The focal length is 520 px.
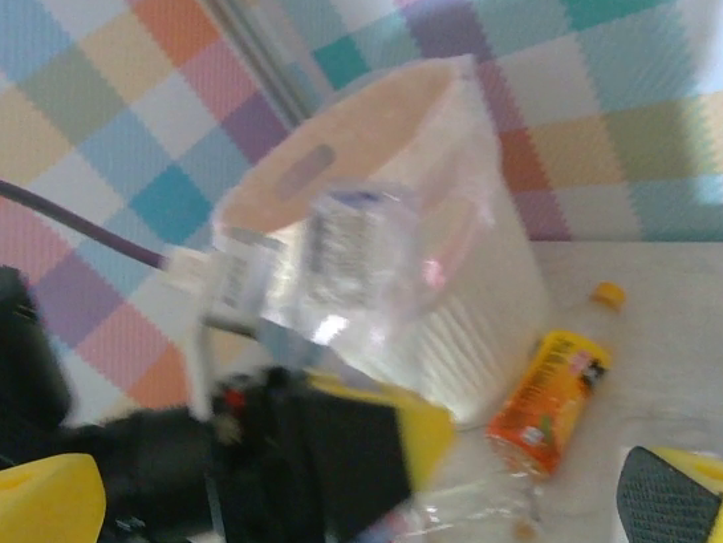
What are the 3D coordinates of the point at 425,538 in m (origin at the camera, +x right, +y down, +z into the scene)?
(0.058, 0.245, 0.473)

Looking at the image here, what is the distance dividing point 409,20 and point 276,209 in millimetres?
259

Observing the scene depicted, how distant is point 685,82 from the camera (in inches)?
18.37

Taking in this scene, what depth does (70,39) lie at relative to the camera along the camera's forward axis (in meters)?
0.610

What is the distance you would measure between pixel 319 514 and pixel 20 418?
0.110 m

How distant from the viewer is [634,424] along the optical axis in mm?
449

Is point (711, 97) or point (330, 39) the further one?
point (330, 39)

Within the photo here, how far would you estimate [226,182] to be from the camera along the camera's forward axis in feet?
2.449

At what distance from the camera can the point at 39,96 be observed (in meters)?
0.591

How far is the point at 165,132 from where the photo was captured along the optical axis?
688 mm

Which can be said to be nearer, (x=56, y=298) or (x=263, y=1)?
(x=56, y=298)

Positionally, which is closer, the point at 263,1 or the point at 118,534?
the point at 118,534

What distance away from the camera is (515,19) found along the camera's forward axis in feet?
1.693

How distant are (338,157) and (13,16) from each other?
0.391 metres

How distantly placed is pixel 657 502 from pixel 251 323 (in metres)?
0.157

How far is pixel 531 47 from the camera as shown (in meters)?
0.527

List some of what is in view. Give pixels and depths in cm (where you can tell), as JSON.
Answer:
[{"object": "cream bin", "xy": [491, 321], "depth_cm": 46.6}, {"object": "clear bottle", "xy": [358, 246]}, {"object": "orange-labelled bottle", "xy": [551, 392], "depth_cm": 45.1}]

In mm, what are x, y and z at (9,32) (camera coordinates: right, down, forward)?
(-390, -265, 570)
